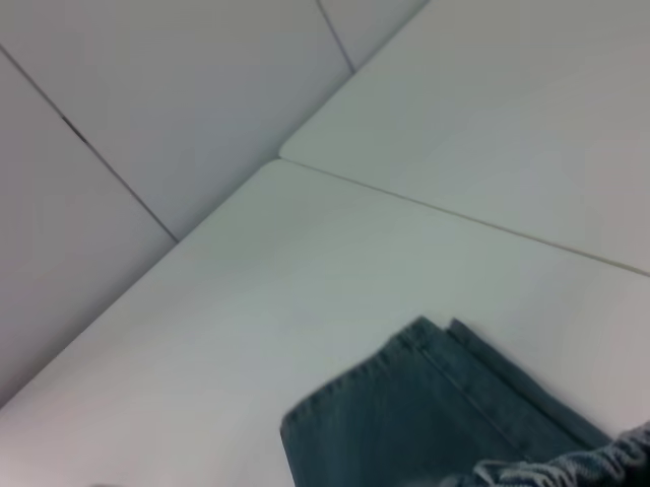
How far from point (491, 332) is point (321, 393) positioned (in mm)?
164

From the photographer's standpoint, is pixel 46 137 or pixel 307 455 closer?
pixel 307 455

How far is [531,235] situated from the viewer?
58.1 centimetres

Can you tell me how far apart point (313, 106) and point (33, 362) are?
0.552 metres

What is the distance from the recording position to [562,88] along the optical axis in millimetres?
715

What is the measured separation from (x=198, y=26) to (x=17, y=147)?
27.7 cm

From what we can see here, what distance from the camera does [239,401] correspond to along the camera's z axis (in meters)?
0.616

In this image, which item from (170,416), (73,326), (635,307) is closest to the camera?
(635,307)

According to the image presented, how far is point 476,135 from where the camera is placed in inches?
28.77

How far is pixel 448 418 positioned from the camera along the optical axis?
1.600 ft

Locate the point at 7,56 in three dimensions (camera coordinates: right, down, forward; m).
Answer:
(-0.366, -0.214, 0.702)

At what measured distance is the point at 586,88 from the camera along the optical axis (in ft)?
2.277

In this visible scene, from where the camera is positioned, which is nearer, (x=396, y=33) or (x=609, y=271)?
(x=609, y=271)

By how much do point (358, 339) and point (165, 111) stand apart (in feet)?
1.444

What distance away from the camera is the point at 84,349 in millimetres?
818

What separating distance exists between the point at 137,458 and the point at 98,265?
0.312 metres

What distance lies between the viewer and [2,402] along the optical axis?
0.823 m

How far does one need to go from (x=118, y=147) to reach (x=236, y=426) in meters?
0.417

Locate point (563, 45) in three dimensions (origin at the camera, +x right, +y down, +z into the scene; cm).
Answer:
(28.9, -25.0, 77.6)

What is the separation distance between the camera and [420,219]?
674 millimetres

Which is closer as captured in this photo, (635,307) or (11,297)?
(635,307)

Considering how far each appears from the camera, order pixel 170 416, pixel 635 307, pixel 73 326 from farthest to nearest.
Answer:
1. pixel 73 326
2. pixel 170 416
3. pixel 635 307

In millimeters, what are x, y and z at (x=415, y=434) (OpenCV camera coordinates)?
(67, 151, 491)
